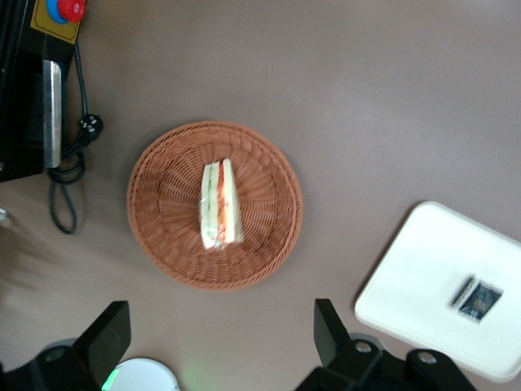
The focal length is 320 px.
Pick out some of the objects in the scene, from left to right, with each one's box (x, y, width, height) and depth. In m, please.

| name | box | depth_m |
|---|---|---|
| brown wicker basket | [127, 121, 176, 169] | 0.566 |
| wrapped sandwich | [200, 159, 43, 90] | 0.460 |
| white tray | [355, 202, 166, 181] | 0.616 |

